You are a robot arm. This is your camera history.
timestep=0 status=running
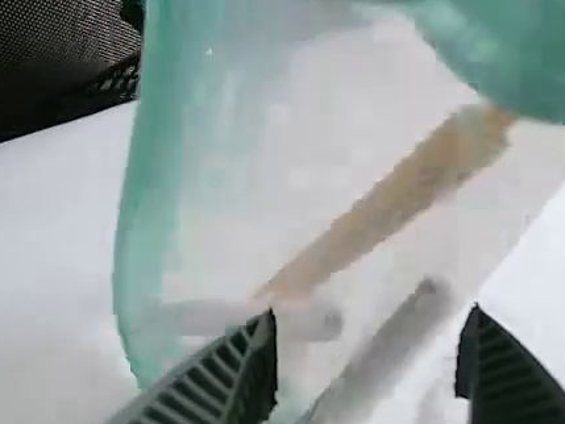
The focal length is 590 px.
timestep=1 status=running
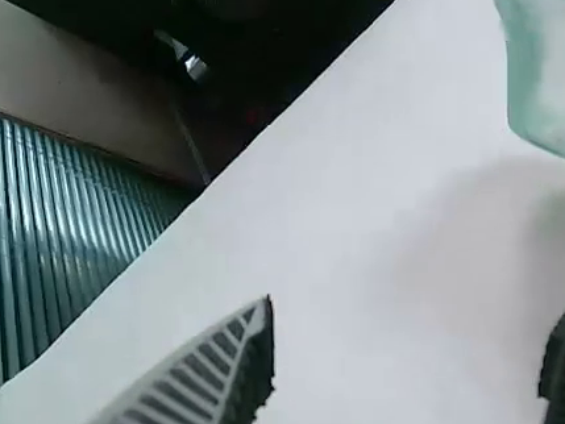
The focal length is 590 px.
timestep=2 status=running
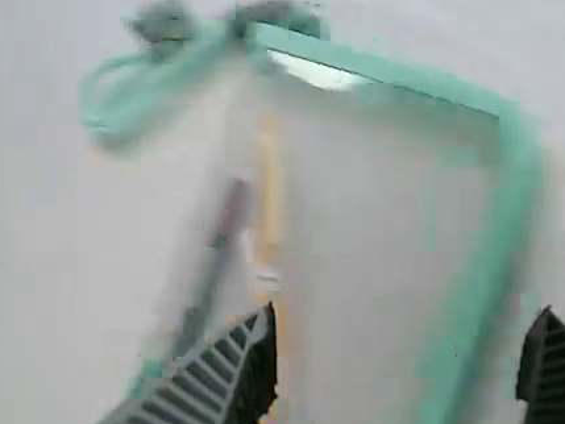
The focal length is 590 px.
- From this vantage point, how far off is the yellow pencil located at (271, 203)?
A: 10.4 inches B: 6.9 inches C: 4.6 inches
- A: 10.4 inches
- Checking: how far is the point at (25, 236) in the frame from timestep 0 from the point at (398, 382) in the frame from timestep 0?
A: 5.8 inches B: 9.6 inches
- B: 9.6 inches
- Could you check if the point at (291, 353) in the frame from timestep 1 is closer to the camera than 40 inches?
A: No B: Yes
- B: Yes
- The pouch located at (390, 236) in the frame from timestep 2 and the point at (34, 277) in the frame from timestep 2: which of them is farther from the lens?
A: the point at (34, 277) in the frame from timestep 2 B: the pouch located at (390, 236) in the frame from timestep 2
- A: the point at (34, 277) in the frame from timestep 2
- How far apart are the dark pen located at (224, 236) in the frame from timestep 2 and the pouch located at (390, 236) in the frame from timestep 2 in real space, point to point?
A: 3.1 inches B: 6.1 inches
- A: 3.1 inches
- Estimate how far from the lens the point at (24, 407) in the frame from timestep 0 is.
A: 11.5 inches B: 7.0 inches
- A: 11.5 inches
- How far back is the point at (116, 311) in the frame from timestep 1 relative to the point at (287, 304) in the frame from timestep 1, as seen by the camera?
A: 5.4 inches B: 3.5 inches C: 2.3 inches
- A: 5.4 inches
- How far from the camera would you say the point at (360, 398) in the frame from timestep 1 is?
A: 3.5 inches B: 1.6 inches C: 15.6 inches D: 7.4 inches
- C: 15.6 inches
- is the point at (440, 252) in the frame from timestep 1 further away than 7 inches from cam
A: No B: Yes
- B: Yes
